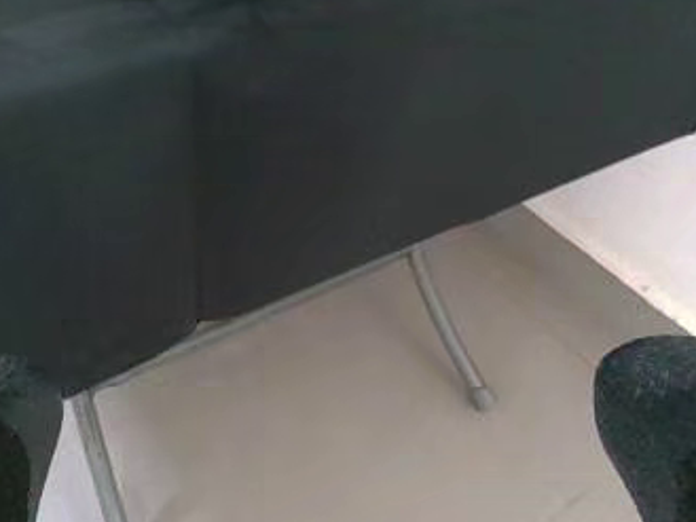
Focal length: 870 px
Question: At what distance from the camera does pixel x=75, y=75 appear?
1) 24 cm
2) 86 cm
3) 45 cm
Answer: 1

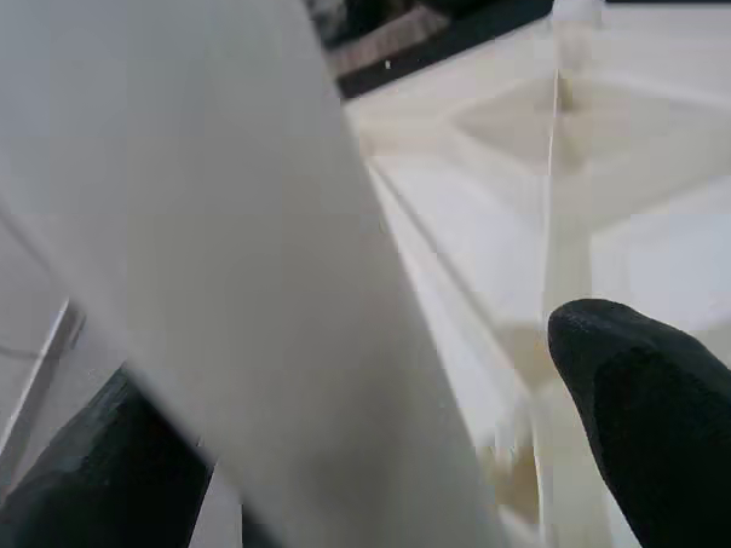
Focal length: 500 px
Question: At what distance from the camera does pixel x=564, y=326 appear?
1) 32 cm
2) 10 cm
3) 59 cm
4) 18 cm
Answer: 2

